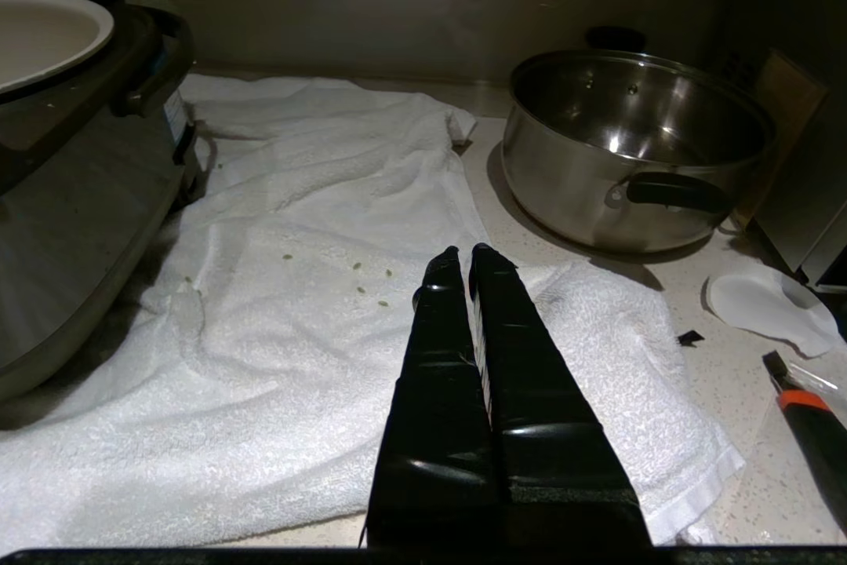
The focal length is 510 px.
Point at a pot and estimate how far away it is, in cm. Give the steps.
Position in the image: (604, 163)
Edge pixels: (504, 135), (753, 169)
Apparent size = sqrt((753 - 504)**2 + (169 - 135)**2) = 251 px
Real size ~ 21.6 cm
Distance = focal length * real size / apparent size = 510 * 21.6 / 251 = 43.9 cm
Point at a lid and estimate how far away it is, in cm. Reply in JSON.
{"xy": [63, 28], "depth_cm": 38.3}
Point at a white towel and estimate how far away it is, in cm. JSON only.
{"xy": [202, 444], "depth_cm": 31.4}
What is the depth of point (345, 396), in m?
0.346
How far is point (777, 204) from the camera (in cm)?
47.1
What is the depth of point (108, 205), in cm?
33.1
